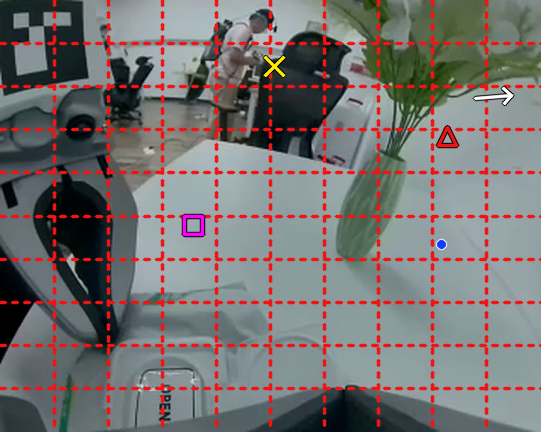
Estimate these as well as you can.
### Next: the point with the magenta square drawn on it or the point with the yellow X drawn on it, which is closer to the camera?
the point with the magenta square drawn on it

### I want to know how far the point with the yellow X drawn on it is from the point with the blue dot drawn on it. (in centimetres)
111.4 centimetres

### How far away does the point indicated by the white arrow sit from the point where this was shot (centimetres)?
33.2 centimetres

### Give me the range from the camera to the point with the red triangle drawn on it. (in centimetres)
56.3 centimetres

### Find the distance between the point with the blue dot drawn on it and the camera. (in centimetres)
33.4 centimetres

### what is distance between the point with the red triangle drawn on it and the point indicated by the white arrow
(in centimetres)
23.6 centimetres

